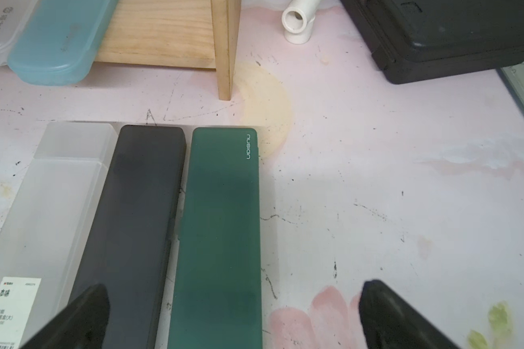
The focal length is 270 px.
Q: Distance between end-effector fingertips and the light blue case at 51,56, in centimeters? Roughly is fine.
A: About 27 cm
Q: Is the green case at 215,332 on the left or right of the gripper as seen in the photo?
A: Left
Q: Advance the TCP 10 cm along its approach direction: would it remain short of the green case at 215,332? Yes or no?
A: No
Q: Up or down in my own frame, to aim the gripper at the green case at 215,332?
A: Down
